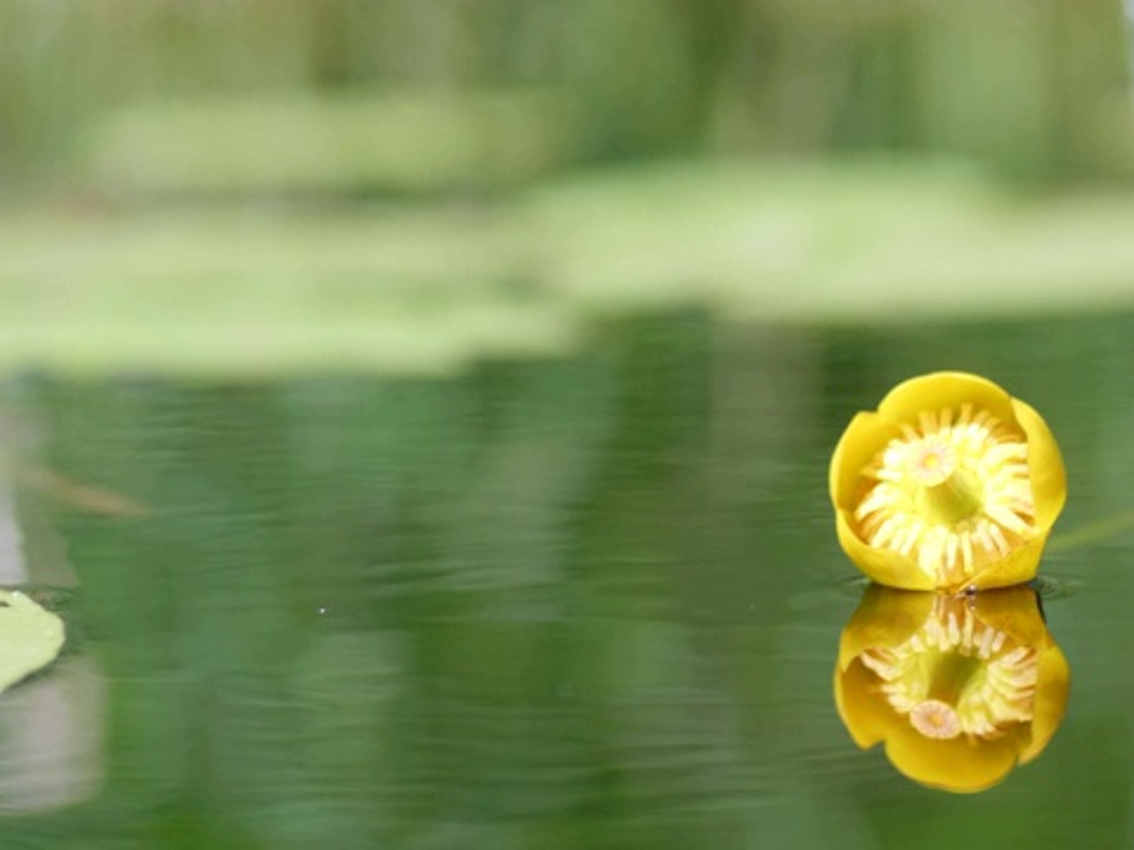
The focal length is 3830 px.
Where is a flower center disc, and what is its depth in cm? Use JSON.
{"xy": [950, 494], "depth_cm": 65.1}
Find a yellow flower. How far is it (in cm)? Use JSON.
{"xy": [946, 487], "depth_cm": 65.0}
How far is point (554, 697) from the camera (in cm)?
60.2
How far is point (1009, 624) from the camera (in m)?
0.638
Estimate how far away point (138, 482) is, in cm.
76.4
